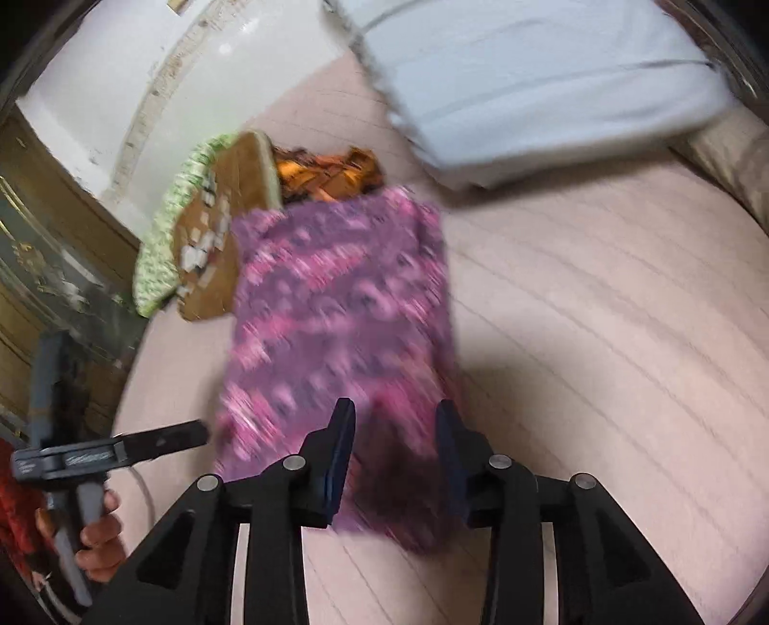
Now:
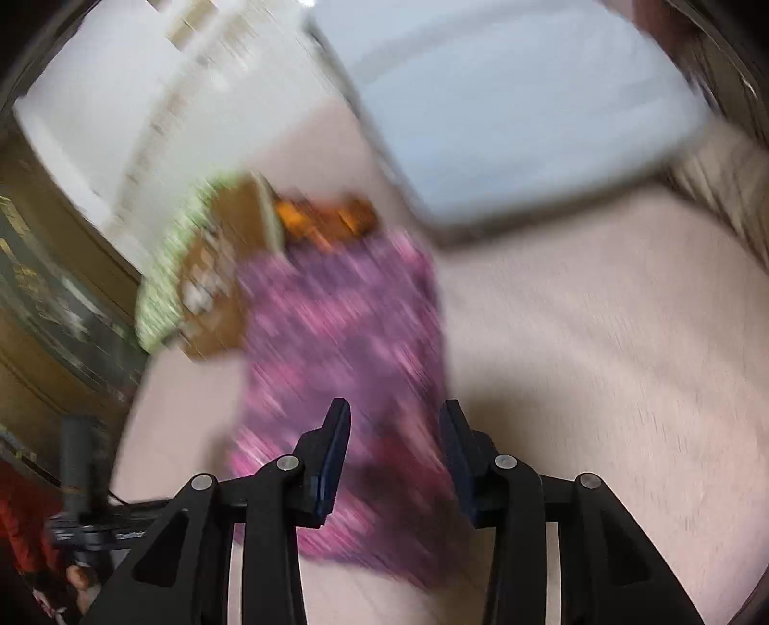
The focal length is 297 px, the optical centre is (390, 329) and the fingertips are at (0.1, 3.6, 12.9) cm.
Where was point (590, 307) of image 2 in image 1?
[606, 270]
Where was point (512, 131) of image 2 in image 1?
[530, 87]
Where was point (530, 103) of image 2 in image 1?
[550, 62]
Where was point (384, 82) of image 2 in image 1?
[391, 28]
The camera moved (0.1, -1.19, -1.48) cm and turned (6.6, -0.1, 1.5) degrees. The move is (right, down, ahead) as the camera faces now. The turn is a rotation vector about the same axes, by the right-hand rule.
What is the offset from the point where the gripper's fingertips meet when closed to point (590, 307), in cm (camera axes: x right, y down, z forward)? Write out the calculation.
Same point in image 1: (606, 270)
Lens distortion: too large to triangulate
Depth ≈ 17.0 cm
Right of the camera ≈ 13.8 cm
Down from the camera ≈ -1.5 cm
From the fingertips = (right, down, depth) - fingertips = (13.8, -1.5, 17.0) - (0.1, 3.6, 12.9) = (13.7, -5.1, 4.1) cm
Between the fingers? no
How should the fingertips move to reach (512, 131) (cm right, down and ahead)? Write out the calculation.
Same point in image 1: (530, 87)
Lens distortion: too large to triangulate
Depth ≈ 17.3 cm
Right of the camera ≈ 9.2 cm
Down from the camera ≈ -14.9 cm
From the fingertips = (right, down, depth) - fingertips = (9.2, -14.9, 17.3) - (0.1, 3.6, 12.9) = (9.1, -18.5, 4.4) cm
Between the fingers? no
